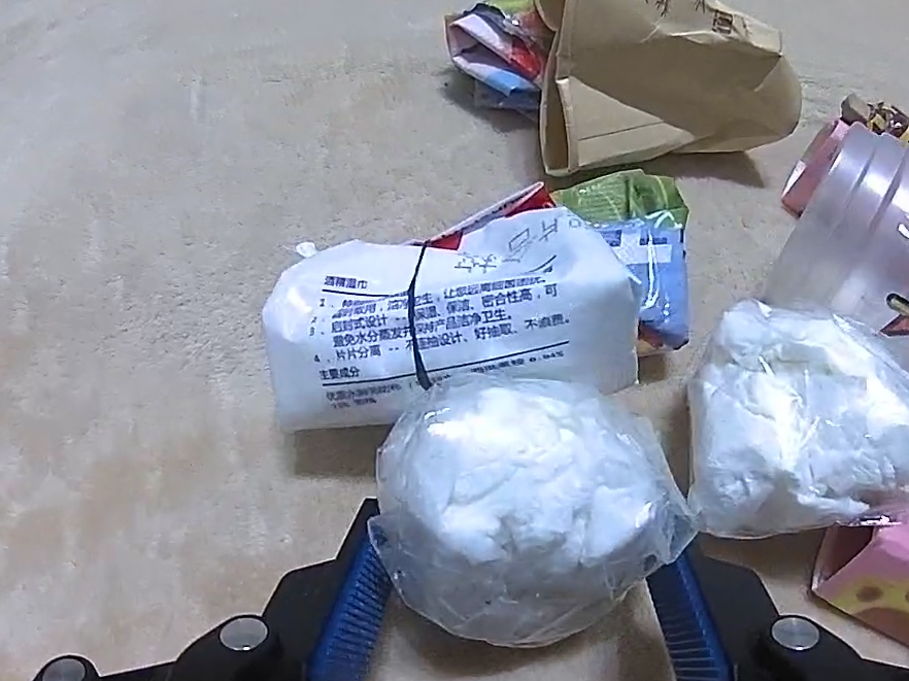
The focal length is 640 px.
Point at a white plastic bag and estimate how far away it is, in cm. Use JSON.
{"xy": [529, 500], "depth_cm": 9.1}
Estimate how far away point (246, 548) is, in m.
0.126
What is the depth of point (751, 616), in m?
0.083
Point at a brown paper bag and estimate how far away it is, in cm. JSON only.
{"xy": [654, 67], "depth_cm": 16.2}
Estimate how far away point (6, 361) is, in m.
0.136
